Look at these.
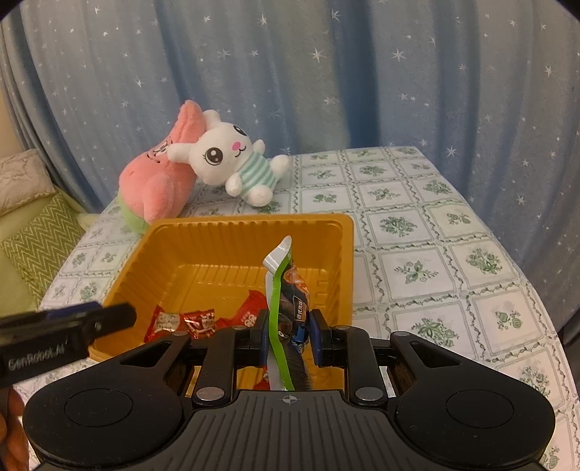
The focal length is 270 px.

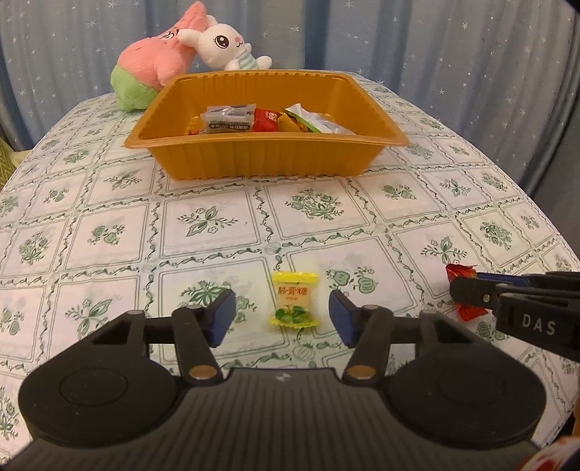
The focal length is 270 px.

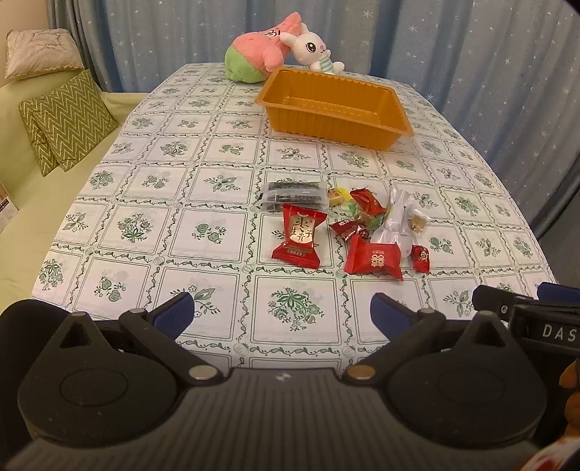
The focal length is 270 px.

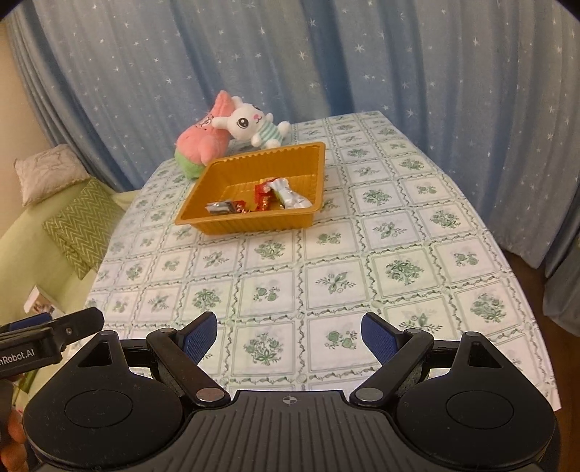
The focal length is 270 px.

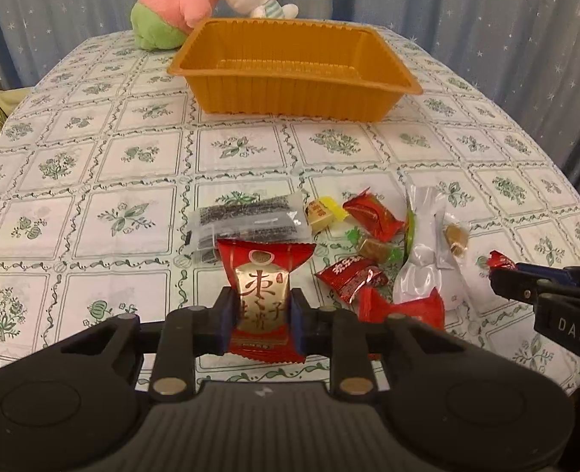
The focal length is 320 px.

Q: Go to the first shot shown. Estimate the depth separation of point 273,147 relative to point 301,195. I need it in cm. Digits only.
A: 22.2
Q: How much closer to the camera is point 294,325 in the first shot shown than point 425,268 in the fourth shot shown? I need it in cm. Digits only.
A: 22.4
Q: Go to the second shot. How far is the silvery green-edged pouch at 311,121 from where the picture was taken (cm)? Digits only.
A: 29.9
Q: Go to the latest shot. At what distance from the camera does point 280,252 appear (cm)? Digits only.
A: 14.6
